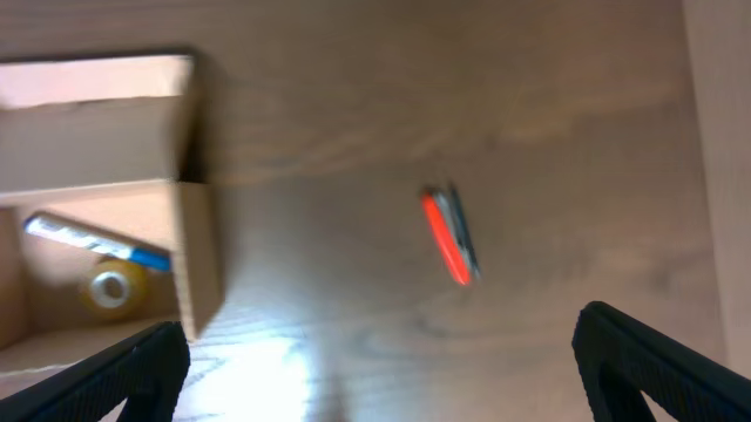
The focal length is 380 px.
Would the fingertips overshoot the container seen at x=195, y=252 if the gripper advanced 4.4 in? Return JSON. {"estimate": false}
Moving the container seen at x=195, y=252 horizontally to reach the red cutter: right or left? Return JSON. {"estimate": "right"}
So if the arm pushes the gripper 22 in forward, do the fingertips end up past the red cutter or not? Return JSON. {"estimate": true}
